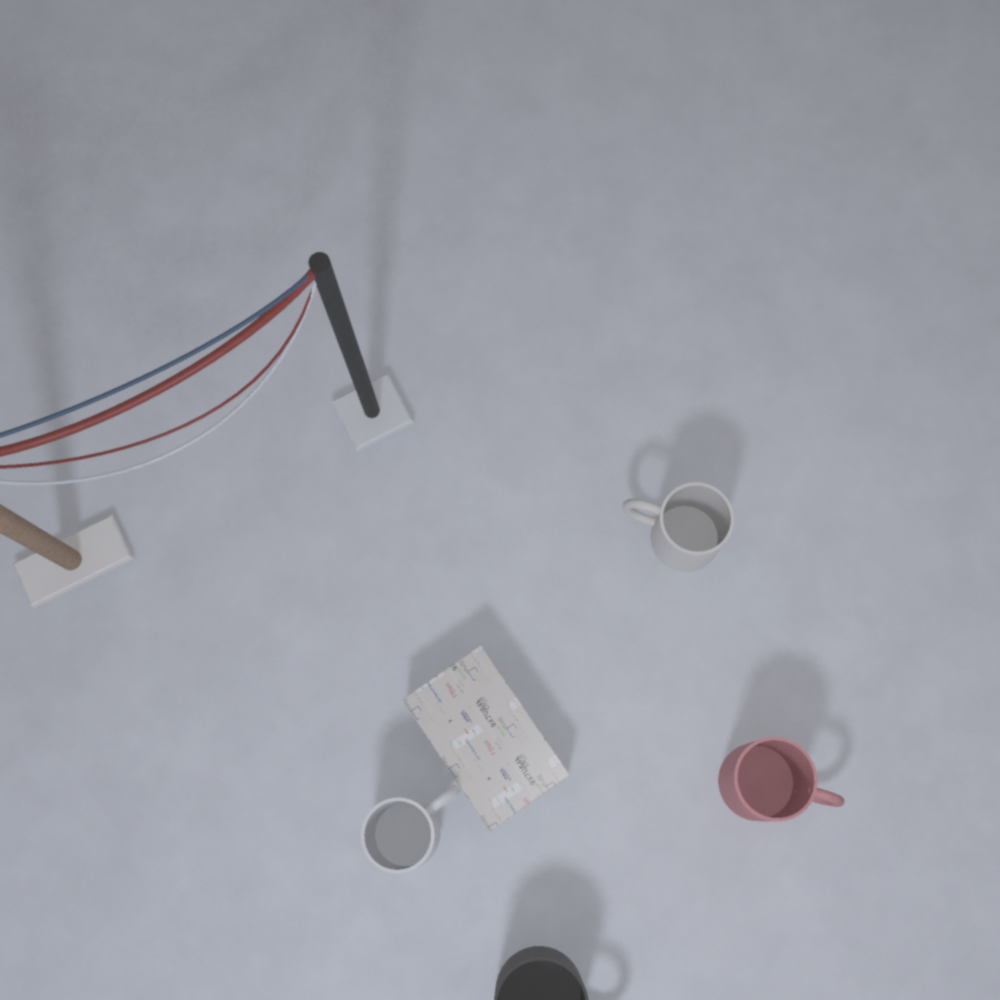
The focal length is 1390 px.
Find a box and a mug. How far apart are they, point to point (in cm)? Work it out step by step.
Box: at (485, 738), depth: about 134.6 cm
Mug: at (686, 524), depth: about 144.6 cm
Gap in the image plane: about 29.3 cm
Depth gap = 144.6 - 134.6 = 10.0 cm
Straight-line distance = sqrt(gap in the image plane^2 + depth gap^2) = sqrt(29.3^2 + 10.0^2) = 31.0 cm
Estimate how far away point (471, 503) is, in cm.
145.8
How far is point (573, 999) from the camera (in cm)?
134.2
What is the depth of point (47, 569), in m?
1.432
